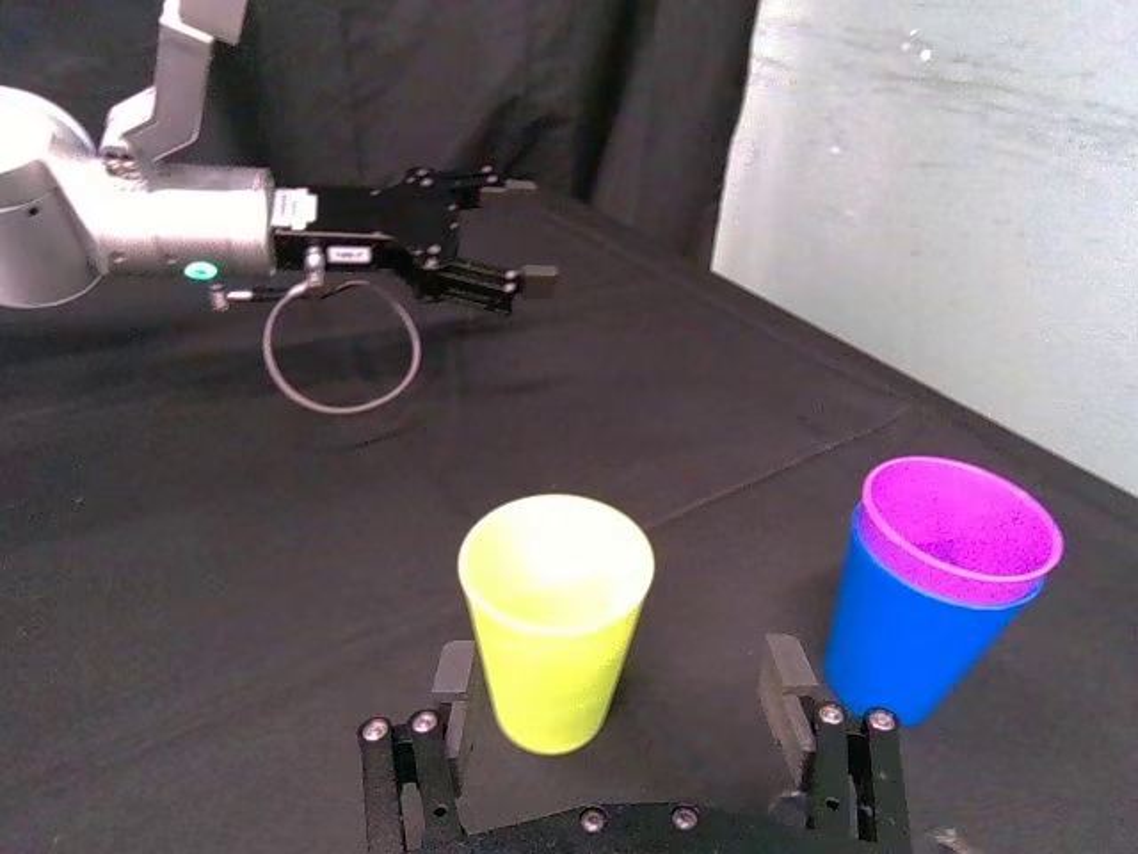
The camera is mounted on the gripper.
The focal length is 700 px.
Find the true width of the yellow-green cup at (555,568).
about 6 cm
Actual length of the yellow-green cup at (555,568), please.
about 9 cm
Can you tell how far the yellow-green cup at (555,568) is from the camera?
about 26 cm
